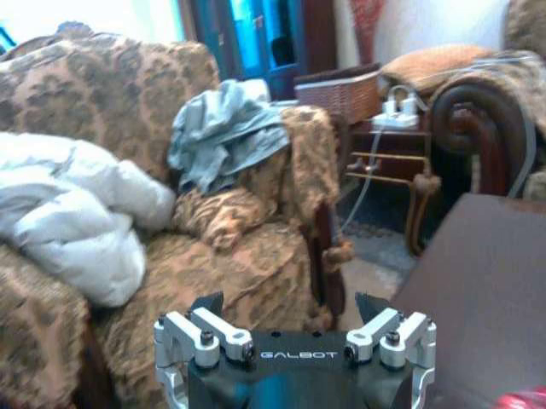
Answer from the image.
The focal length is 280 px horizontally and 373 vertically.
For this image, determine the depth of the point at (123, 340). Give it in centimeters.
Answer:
~59.7 cm
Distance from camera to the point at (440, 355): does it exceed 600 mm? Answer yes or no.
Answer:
No
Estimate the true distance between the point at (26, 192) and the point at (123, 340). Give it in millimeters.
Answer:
~304 mm
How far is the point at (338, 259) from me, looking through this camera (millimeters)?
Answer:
~965 mm
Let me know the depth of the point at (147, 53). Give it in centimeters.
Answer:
~111.0 cm
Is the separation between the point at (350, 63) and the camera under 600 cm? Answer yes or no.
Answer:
Yes
